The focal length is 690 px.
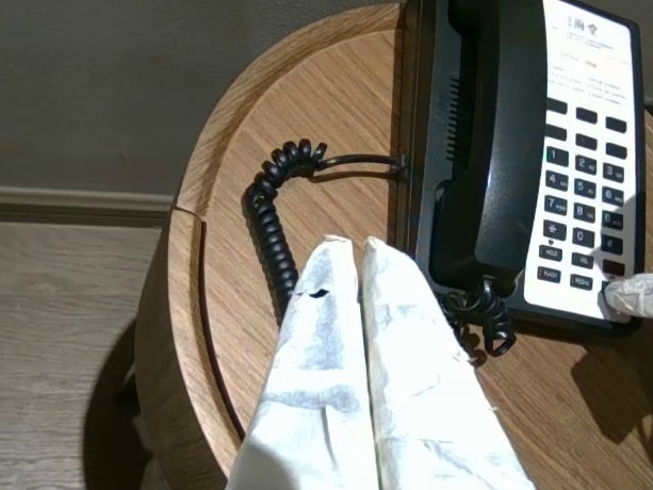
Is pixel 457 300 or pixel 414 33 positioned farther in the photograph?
pixel 414 33

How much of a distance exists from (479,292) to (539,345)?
3.23 inches

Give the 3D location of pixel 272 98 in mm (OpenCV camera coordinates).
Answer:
(-33, -88, 424)

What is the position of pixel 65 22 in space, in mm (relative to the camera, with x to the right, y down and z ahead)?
(-203, -172, 540)

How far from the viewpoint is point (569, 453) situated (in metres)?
0.407

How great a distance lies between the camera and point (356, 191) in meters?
0.415

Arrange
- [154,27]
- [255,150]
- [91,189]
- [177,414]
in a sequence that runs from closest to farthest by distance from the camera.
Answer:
[177,414], [255,150], [154,27], [91,189]

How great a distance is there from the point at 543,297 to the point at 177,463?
223 millimetres

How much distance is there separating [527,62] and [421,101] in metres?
0.060

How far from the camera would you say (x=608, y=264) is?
41.5cm

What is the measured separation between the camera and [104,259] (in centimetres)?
90.2

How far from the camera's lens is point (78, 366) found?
2.811 ft

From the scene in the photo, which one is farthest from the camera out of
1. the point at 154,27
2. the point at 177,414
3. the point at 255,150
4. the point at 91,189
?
the point at 91,189

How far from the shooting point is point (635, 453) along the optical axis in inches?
16.67

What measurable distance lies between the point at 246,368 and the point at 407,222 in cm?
12.2

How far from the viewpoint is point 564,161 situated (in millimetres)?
418

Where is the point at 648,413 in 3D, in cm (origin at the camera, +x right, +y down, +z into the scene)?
(20.0, 10.5, 43.4)

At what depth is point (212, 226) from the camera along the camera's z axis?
373 mm

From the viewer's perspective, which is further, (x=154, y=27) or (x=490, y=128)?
(x=154, y=27)

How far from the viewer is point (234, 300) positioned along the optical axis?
0.361 meters

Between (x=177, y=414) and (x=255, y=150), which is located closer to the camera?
(x=177, y=414)

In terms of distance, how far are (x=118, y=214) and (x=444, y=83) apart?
59.8 centimetres

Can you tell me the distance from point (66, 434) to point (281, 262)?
23.58 inches
